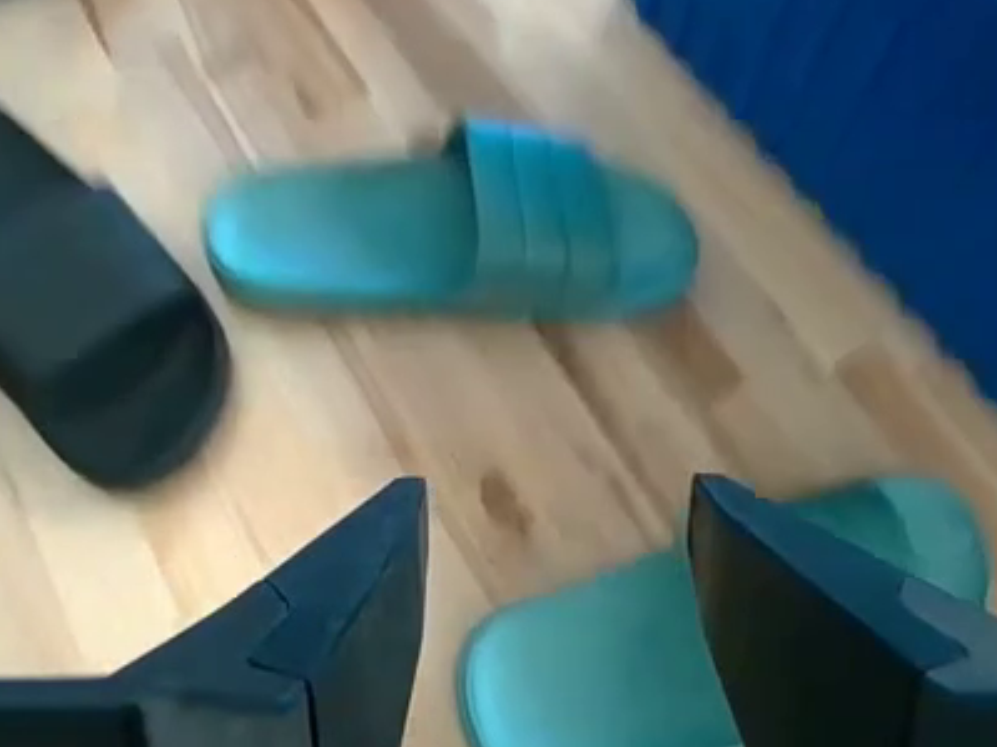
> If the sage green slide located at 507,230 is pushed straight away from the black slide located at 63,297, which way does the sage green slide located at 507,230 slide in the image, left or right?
Right
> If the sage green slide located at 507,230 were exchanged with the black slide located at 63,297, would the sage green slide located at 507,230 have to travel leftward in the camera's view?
Yes
